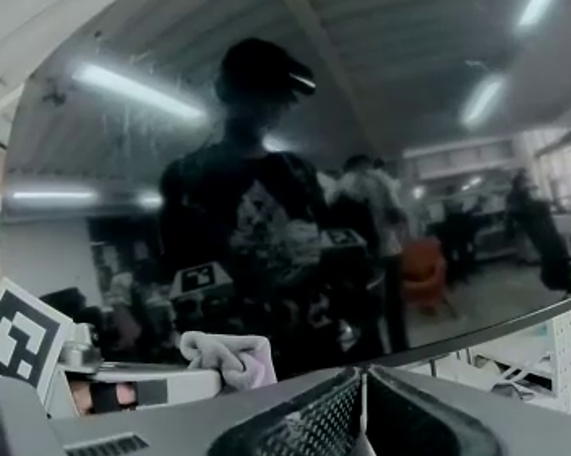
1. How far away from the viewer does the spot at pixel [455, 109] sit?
21.1 centimetres
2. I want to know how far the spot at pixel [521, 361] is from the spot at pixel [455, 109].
105.2 centimetres
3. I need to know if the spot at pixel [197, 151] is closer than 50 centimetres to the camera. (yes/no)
yes
